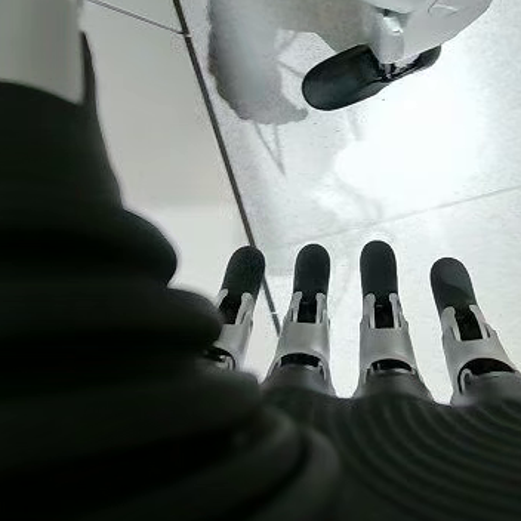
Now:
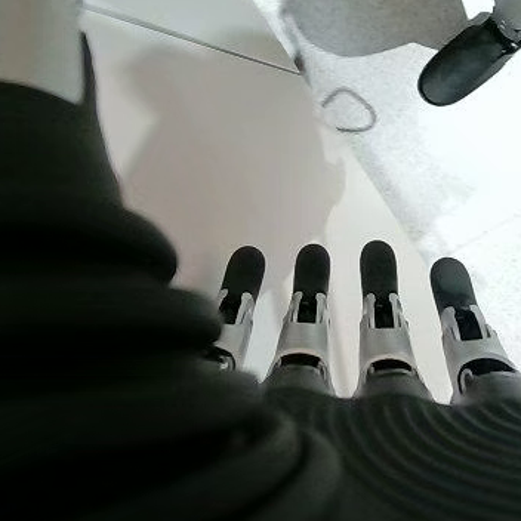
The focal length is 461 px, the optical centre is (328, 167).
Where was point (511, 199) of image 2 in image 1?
[353, 211]
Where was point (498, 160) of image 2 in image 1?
[352, 174]
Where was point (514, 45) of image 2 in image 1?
[388, 75]
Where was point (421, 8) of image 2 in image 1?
[324, 12]
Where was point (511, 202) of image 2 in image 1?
[352, 214]
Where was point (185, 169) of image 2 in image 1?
out of view
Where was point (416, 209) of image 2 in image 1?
[268, 196]
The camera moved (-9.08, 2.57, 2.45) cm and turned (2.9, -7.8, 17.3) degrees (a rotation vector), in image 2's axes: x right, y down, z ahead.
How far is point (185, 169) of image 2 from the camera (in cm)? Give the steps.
Same point in image 1: out of view, so can't triangulate
Depth ≈ 17.2 cm
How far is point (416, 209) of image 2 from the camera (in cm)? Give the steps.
Same point in image 1: (268, 196)
Lens distortion: small
With the camera's turn undone = (268, 196) rotated by (-2.9, 7.8, -17.3) degrees = (345, 226)
Disparity in x = 345 - 416 = -71 px
Pixels from centre = 345 - 328 = 17 px
Depth = (focal length · move right - pixels from centre · move ahead) / disparity = (461 · (-9.08) - 17 · 2.45) / (-71) = (-4185.88 - 41.65) / (-71) = -4227.53 / (-71) = 59.5 cm
